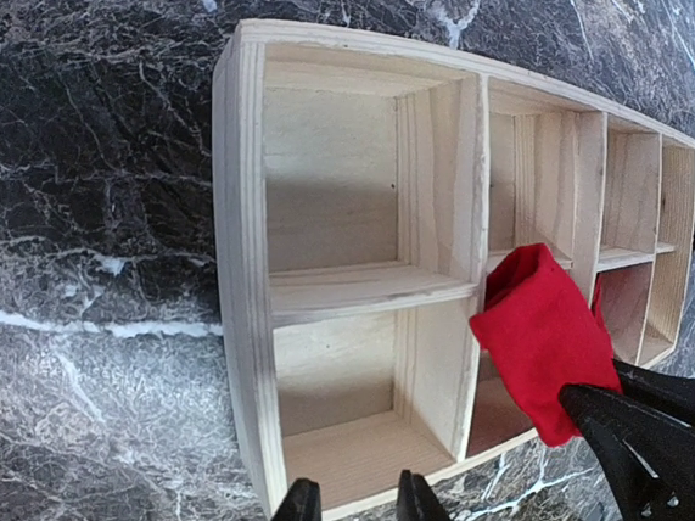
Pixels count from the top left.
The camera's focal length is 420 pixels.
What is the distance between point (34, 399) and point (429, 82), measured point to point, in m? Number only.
0.19
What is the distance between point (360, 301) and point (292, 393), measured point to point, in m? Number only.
0.07
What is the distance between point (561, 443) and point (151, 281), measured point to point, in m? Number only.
0.18
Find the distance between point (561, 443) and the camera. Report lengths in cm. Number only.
15
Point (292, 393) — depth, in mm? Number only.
173
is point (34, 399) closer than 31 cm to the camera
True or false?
true
